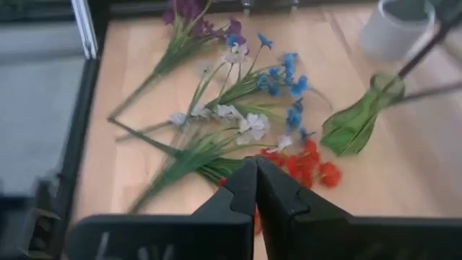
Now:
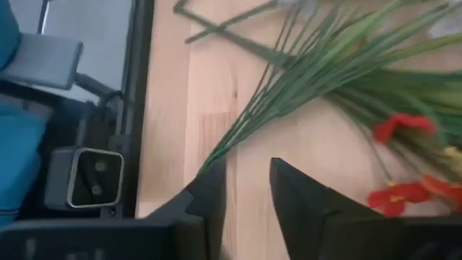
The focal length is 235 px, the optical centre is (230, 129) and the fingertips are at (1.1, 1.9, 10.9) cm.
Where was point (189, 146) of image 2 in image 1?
[114, 207]
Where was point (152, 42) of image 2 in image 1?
[87, 139]
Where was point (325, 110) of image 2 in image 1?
[196, 178]
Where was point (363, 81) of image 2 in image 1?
[211, 163]
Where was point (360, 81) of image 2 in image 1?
[210, 163]
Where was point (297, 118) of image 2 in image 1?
[182, 183]
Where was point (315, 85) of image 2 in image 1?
[190, 165]
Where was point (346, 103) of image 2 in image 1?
[205, 174]
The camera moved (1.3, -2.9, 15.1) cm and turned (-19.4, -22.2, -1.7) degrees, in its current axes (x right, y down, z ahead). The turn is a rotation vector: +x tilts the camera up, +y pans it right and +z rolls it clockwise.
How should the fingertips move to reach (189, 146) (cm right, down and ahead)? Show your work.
Match in image 1: (114, 207)
Lens distortion: small, but the parallax is too slight for a reliable depth
Depth by eye ≈ 19.7 cm
Right of the camera = (x − centre x) × depth ÷ focal length = (189 − 230) × 19.7 ÷ 235 = -3.4 cm
Down from the camera = (y − centre y) × depth ÷ focal length = (146 − 129) × 19.7 ÷ 235 = 1.4 cm
From the fingertips = (right, down, depth) − fingertips = (-3.4, 1.4, 19.7) − (1.1, 1.9, 10.9) = (-4.5, -0.5, 8.8) cm
Between the fingers? no
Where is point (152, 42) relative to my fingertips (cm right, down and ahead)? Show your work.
Match in image 1: (87, 139)
Lens distortion: small
With the camera's turn undone = (87, 139) rotated by (19.4, 22.2, 1.7) degrees = (190, 58)
Disparity in x = 190 − 152 = 38 px
Pixels from centre = 190 − 230 = -40 px
Depth = (focal length × move right − pixels from centre × move ahead) ÷ disparity = (235 × 1.3 − (-40) × 15.1) ÷ 38 = (305.5 − (-604)) ÷ 38 = 909.5 ÷ 38 = 23.9 cm
Right of the camera = (x − centre x) × depth ÷ focal length = (152 − 230) × 23.9 ÷ 235 = -7.9 cm
Down from the camera = (y − centre y) × depth ÷ focal length = (42 − 129) × 23.9 ÷ 235 = -8.8 cm
From the fingertips = (right, down, depth) − fingertips = (-7.9, -8.8, 23.9) − (1.1, 1.9, 10.9) = (-9.0, -10.7, 13.0) cm
Between the fingers? no
